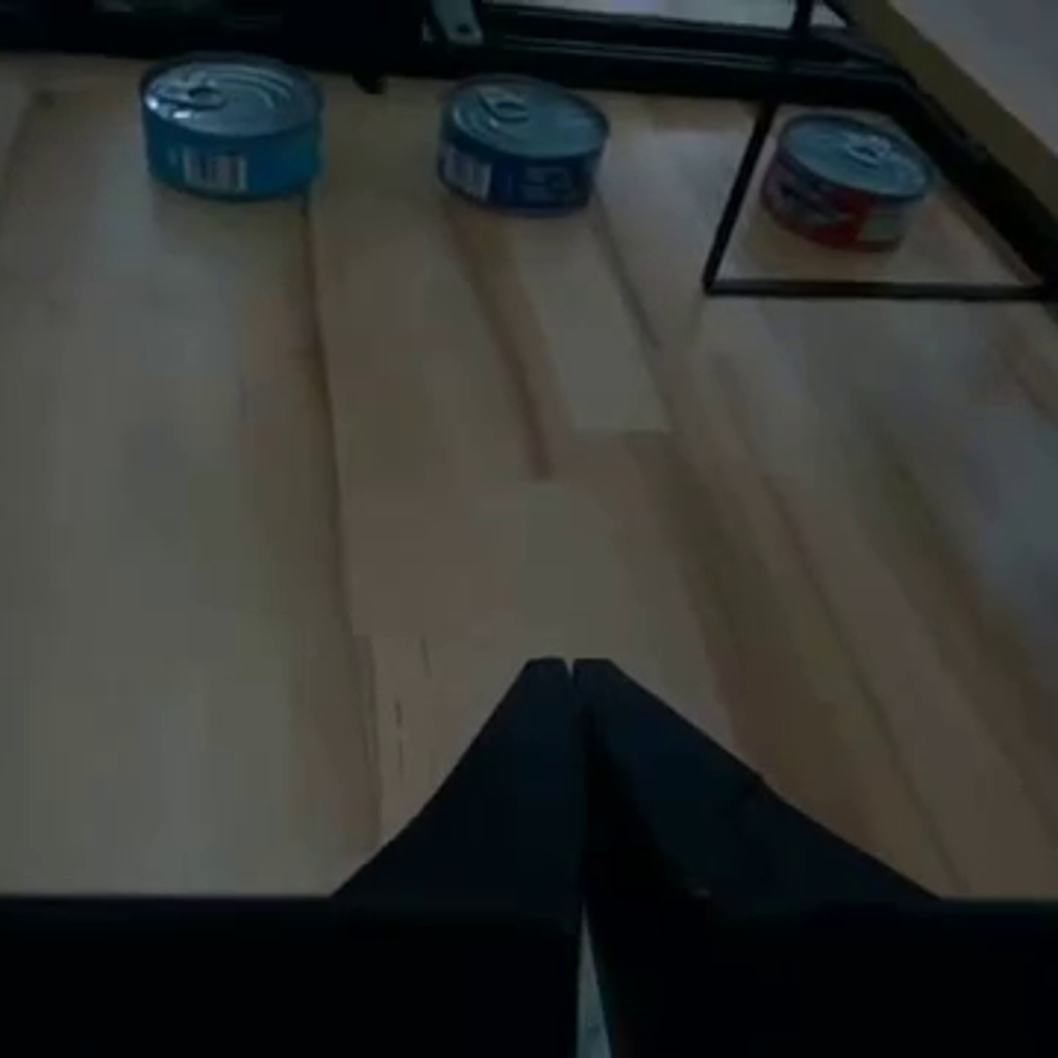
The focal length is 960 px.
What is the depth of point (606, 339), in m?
0.412
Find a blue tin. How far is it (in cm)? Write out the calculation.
Pixel: (230, 104)
Opposite edges: (145, 126), (318, 126)
Apparent span = 318 - 145 = 173 px
Physical span ≈ 7.8 cm
Depth = focal length × physical span / apparent span = 960 × 7.8 / 173 = 43.3 cm
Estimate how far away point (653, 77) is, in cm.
58.9
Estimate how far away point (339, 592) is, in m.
0.301
